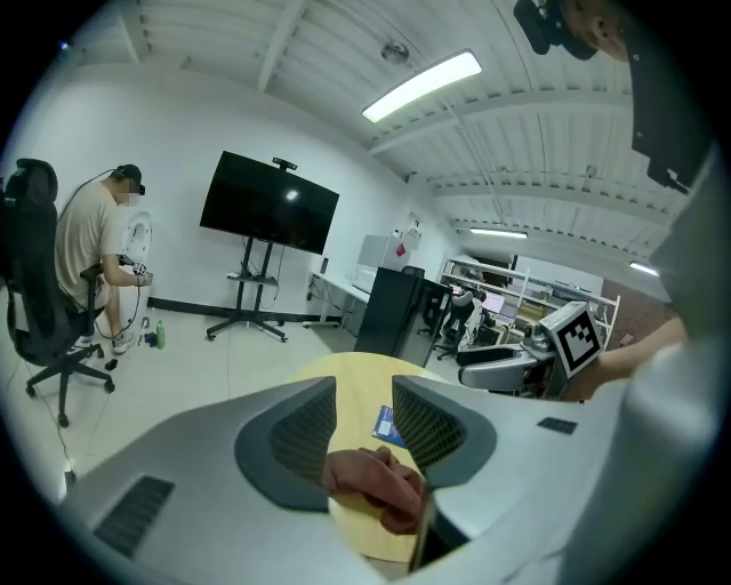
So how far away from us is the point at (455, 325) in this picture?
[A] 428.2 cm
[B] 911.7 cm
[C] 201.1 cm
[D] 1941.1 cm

A

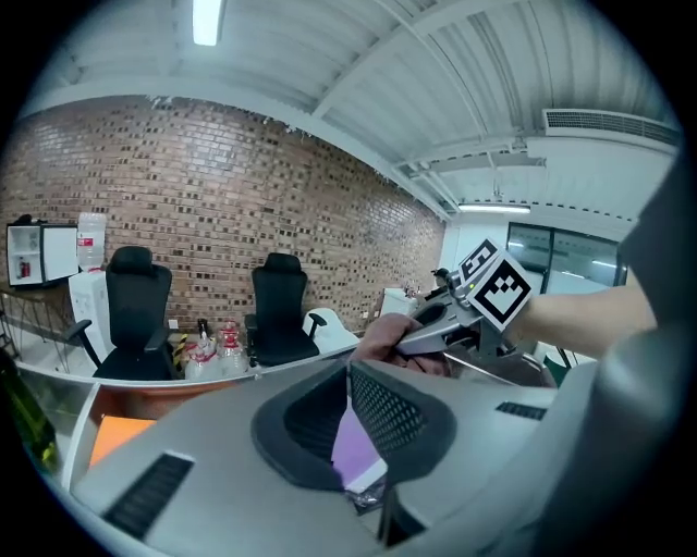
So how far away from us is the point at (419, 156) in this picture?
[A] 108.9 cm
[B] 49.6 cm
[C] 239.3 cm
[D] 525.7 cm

C

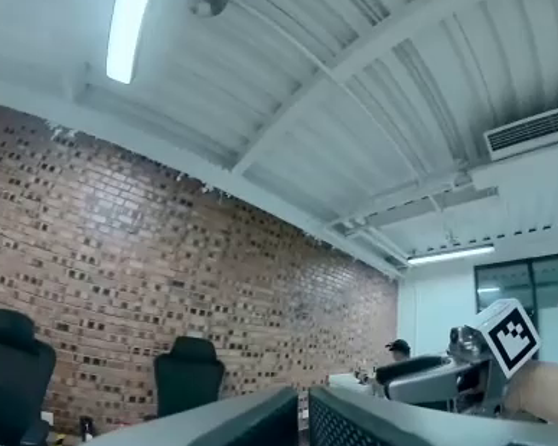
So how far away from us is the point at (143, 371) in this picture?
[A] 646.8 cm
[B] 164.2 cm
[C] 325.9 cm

B

